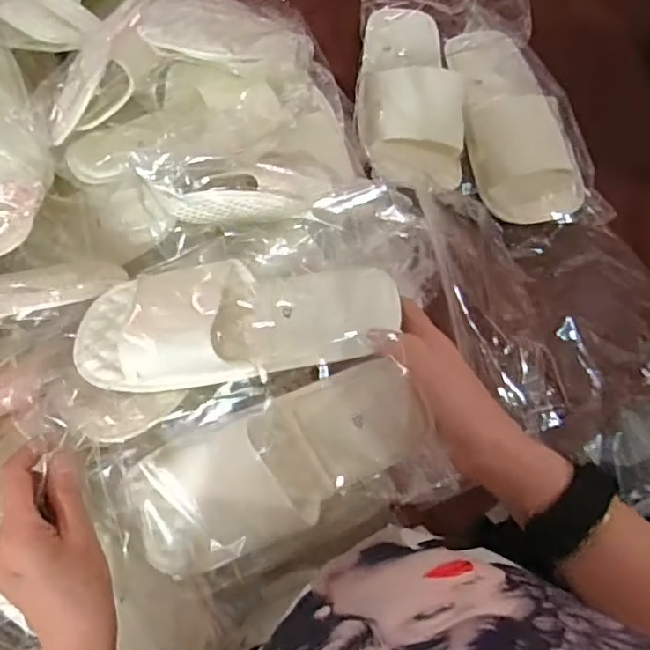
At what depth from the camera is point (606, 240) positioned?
0.679 m

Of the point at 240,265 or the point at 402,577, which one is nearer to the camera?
the point at 402,577

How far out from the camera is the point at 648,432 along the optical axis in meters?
0.616

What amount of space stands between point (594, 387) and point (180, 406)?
409 millimetres

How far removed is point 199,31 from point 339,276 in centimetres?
25.5

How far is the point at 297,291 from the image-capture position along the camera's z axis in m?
0.430

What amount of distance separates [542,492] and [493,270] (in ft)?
0.997

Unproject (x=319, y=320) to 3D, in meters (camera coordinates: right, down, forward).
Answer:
(-0.007, -0.005, 0.422)

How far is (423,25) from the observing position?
0.748m

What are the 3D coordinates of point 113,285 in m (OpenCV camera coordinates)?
(-0.173, -0.032, 0.459)

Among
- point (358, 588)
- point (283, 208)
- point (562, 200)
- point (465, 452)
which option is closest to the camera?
point (358, 588)

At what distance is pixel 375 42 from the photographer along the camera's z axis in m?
0.733

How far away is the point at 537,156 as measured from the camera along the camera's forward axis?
2.140 ft

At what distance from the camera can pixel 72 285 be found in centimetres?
45.3

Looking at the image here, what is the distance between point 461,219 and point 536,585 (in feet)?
1.212

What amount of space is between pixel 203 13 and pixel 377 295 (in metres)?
0.289

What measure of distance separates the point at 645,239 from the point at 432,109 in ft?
0.925

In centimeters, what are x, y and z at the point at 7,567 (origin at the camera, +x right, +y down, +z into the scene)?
(-18.9, 14.3, 33.8)

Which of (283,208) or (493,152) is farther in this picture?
(493,152)

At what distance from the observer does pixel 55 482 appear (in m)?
0.373

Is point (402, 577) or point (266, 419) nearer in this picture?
point (402, 577)

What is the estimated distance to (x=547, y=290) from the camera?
0.686 m

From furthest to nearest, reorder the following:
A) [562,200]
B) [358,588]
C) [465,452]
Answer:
[562,200] → [465,452] → [358,588]
